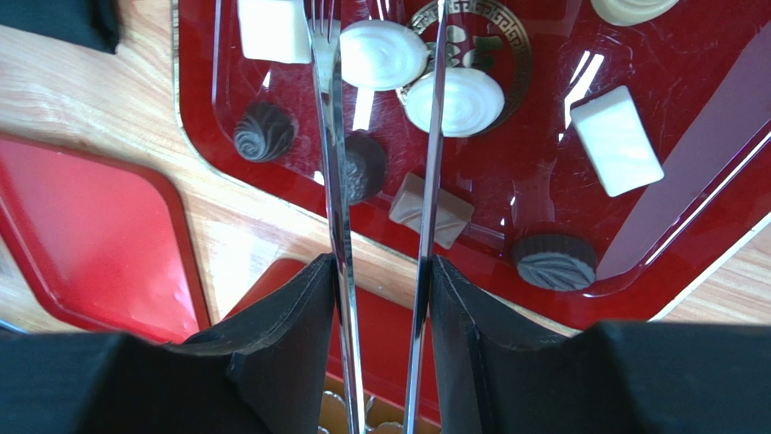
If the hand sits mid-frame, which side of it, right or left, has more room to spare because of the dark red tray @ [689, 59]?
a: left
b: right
a
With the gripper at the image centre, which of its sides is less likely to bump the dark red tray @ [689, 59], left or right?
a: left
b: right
a
